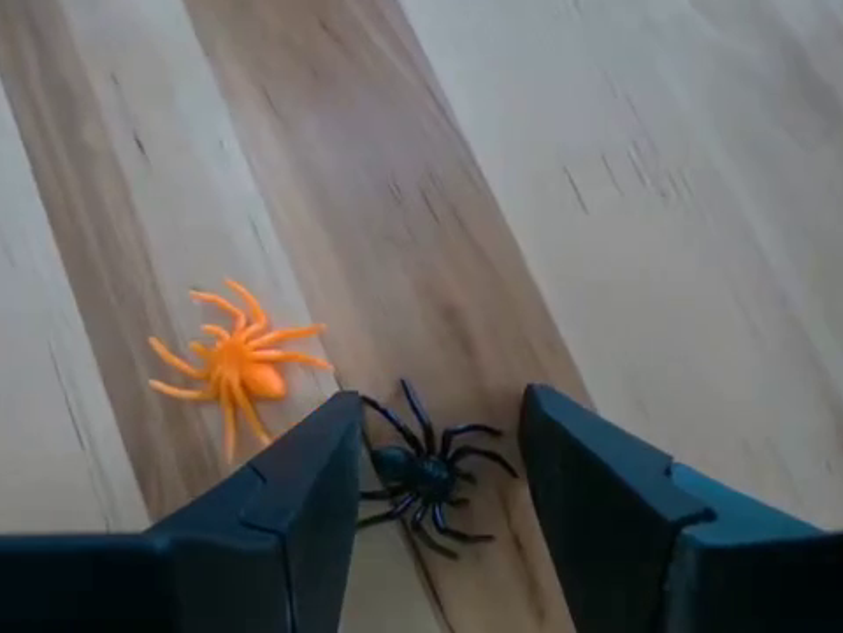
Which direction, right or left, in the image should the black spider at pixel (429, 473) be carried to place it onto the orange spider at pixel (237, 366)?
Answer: left
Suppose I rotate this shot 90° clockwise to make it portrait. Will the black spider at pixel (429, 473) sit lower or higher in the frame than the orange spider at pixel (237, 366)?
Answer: lower
